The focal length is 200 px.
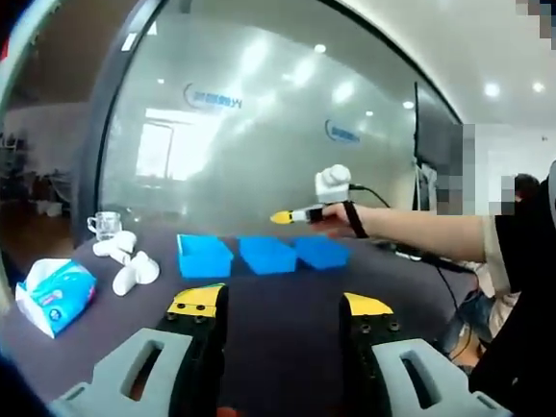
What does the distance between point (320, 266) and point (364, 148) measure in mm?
786

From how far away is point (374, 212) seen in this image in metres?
0.364

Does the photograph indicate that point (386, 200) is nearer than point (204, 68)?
No

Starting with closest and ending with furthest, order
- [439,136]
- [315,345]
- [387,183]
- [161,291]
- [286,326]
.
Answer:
[315,345], [286,326], [161,291], [439,136], [387,183]

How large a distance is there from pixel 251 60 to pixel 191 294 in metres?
0.916

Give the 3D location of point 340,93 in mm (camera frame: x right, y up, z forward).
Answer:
(323, 603, 916)

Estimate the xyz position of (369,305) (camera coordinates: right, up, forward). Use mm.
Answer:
(45, -48, 85)

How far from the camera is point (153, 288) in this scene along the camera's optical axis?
309 millimetres

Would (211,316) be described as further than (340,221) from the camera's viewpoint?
No

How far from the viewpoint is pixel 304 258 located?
1.925 feet

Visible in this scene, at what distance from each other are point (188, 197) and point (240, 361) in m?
0.626

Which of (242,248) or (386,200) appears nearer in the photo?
(242,248)

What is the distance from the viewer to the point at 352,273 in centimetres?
52.6

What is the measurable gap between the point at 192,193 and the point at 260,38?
2.472 feet

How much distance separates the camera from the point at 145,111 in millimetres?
575

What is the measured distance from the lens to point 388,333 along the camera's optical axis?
0.206 ft

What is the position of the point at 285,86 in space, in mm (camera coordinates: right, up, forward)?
(28, 536, 787)

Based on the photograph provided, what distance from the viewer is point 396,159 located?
1.184m

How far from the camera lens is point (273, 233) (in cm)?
87.5

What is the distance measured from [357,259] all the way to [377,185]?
0.650 metres

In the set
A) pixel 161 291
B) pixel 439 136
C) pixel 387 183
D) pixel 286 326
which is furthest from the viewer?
pixel 387 183

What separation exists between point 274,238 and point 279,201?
26.4 centimetres

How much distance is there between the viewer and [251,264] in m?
0.485
